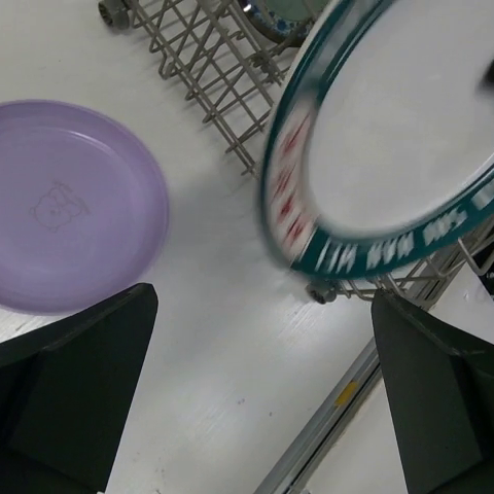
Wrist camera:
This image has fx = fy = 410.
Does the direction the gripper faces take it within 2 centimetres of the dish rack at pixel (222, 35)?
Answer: No.
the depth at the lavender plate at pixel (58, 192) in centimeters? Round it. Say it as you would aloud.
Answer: Thirty-nine centimetres.
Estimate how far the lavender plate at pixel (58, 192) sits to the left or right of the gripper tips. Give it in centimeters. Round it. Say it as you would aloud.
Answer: Left by twenty-one centimetres.
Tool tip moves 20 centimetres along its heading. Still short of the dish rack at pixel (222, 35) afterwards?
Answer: Yes.
